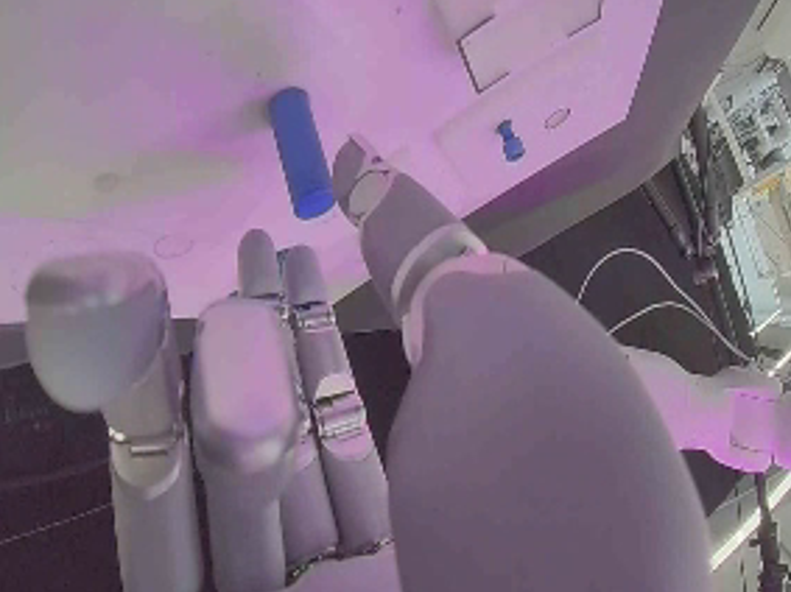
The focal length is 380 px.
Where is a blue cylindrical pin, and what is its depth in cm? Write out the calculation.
Pixel: (294, 127)
Edge pixels: (285, 88), (317, 215)
Size in pixels = √((317 - 285)² + (215 - 88)²) = 131 px
True size ≈ 4.3 cm
Distance from the camera = focal length × true size / size in pixels = 380 × 4.3 / 131 = 12.5 cm
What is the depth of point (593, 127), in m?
0.30
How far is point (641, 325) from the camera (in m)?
0.73
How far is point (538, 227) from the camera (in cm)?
59.2
